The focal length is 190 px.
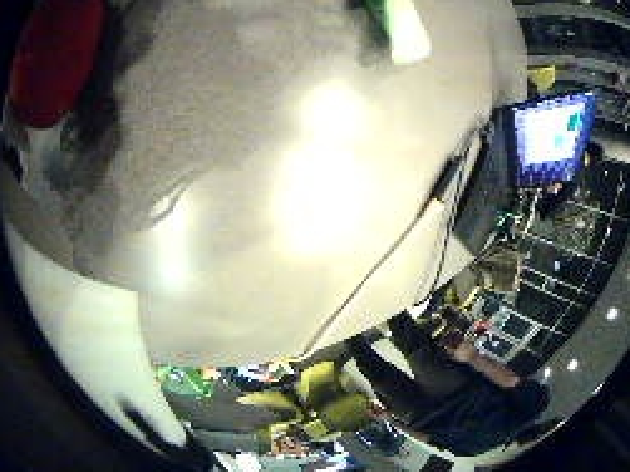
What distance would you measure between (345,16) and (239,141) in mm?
110

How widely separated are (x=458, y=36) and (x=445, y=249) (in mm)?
305

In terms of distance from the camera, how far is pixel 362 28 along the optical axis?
72 mm

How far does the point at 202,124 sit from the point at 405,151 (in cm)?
15.8

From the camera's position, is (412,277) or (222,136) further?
(412,277)

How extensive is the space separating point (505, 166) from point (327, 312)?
0.502m

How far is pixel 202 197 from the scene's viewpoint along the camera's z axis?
98 mm

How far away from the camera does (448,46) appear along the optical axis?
9.9 cm

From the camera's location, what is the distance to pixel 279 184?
0.113m

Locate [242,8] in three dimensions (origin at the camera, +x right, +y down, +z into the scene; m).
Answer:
(-0.046, -0.110, 0.046)

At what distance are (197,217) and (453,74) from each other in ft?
0.923

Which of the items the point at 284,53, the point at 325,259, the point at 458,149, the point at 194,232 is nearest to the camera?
the point at 284,53

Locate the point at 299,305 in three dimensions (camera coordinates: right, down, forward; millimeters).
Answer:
(-14, 64, 179)

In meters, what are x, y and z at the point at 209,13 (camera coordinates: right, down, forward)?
(-0.063, -0.102, 0.043)

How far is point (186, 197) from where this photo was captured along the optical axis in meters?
0.095

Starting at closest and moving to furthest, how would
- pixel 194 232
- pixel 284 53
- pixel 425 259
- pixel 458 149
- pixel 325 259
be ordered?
1. pixel 284 53
2. pixel 194 232
3. pixel 325 259
4. pixel 458 149
5. pixel 425 259

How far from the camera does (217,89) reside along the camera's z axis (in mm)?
70

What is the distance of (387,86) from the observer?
10.4cm

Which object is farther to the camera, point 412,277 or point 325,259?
point 412,277

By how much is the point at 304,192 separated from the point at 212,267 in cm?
8.1

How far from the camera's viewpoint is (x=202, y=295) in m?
0.132

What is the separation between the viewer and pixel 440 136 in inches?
6.20
